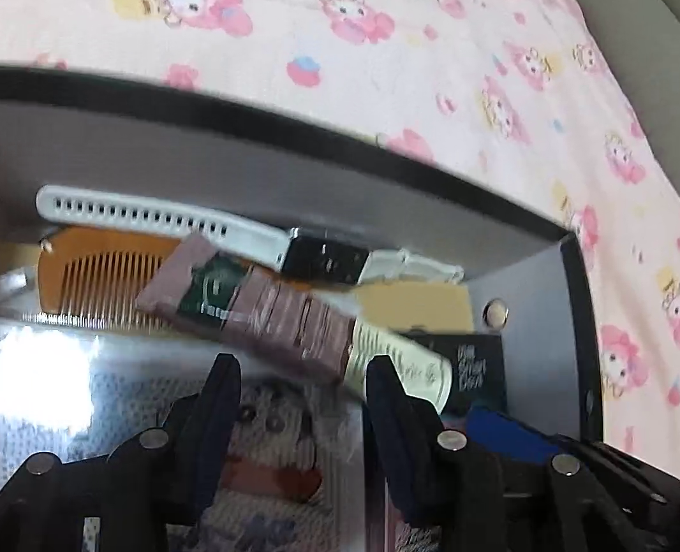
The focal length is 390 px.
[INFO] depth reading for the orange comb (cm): 13.3
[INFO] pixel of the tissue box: Not in the image
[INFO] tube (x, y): (x=303, y=322)
